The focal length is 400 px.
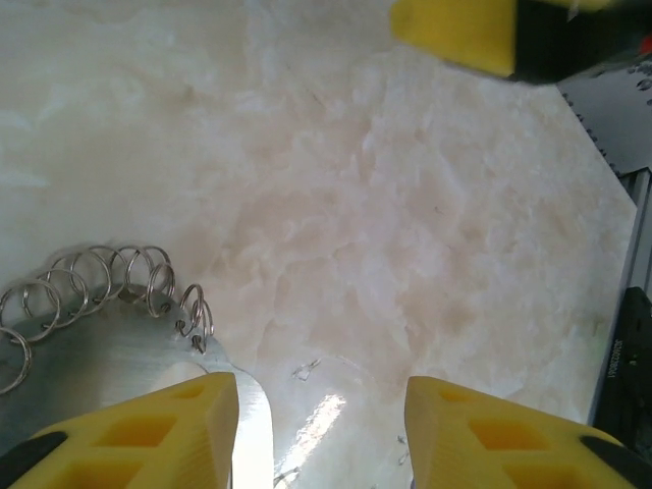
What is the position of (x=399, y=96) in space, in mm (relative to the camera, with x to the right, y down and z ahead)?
(60, -113, 297)

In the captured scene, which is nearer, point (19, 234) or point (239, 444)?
point (19, 234)

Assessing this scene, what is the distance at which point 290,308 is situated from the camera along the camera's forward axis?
0.207 metres

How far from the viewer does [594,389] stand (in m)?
0.330

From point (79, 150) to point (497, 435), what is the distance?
187mm

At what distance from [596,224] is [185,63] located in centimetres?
41.3

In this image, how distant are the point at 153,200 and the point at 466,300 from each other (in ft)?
0.684

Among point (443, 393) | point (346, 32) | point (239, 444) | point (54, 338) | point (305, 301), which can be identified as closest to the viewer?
point (443, 393)

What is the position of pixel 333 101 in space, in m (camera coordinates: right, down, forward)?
(0.009, -0.096, 0.261)

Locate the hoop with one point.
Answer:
(155, 289)

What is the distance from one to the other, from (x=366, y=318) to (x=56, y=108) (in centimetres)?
18.3

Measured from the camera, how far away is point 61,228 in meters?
0.163

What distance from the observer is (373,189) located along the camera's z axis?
259mm

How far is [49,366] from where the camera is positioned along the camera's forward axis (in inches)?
5.86

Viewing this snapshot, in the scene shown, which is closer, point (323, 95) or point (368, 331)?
point (368, 331)

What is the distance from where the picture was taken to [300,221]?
0.733ft

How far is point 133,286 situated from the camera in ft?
0.562

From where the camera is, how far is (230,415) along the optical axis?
0.292 ft
